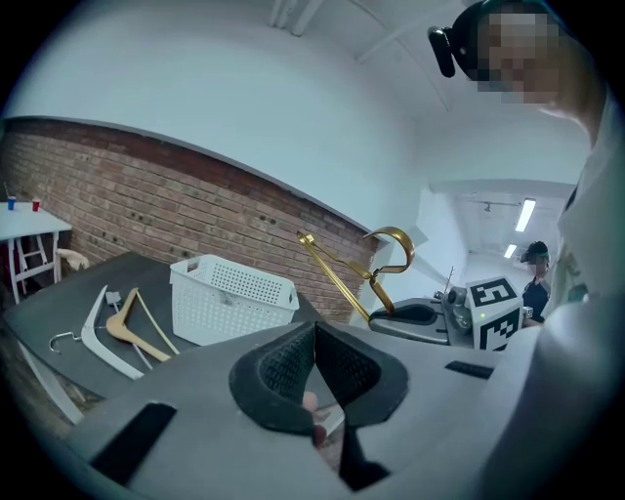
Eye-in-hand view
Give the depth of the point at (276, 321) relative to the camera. 35.1 cm
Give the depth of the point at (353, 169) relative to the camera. 100.2 cm
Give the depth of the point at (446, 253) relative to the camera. 223.8 cm
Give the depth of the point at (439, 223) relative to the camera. 184.4 cm
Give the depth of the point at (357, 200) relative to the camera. 107.3 cm
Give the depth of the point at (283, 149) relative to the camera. 75.9 cm
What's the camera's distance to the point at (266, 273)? 56.8 cm
